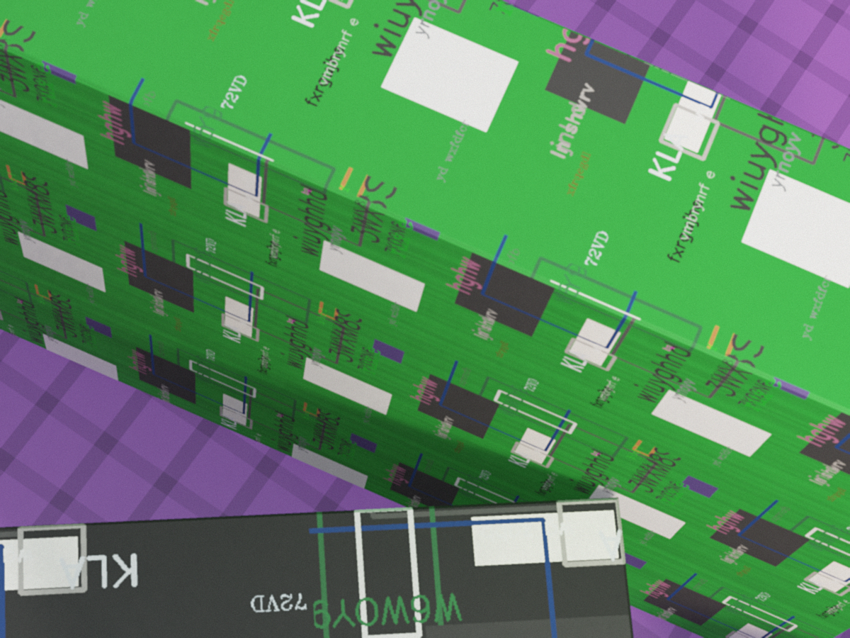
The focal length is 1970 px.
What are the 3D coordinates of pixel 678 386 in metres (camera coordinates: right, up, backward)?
(0.051, -0.014, -0.399)

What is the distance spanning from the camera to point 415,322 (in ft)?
1.401

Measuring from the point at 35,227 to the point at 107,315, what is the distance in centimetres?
4.7

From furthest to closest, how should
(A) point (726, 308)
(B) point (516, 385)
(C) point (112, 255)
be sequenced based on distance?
(C) point (112, 255) > (B) point (516, 385) > (A) point (726, 308)

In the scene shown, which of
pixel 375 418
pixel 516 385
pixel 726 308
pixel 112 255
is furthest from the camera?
pixel 375 418

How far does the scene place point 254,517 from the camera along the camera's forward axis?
18.18 inches

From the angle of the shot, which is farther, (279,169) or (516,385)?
(516,385)

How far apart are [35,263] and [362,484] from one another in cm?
11.8

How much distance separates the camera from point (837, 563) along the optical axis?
17.98 inches

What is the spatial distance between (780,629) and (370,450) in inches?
4.67

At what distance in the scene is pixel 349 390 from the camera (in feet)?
1.602

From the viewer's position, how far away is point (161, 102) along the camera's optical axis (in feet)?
1.258

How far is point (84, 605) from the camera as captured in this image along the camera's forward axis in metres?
0.451

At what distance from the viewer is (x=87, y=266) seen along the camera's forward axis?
48.4cm

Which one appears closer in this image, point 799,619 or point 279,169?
point 279,169

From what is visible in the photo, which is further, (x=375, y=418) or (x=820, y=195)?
(x=375, y=418)

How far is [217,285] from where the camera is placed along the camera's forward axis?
18.01 inches

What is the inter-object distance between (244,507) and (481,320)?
0.170 meters

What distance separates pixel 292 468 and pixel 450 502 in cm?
5.1

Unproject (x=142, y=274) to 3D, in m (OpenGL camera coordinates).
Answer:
(-0.068, 0.011, -0.473)

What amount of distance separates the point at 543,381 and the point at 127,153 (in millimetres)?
102

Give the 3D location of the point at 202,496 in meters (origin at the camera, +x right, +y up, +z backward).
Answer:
(-0.063, -0.050, -0.558)

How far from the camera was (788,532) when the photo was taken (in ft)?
1.479
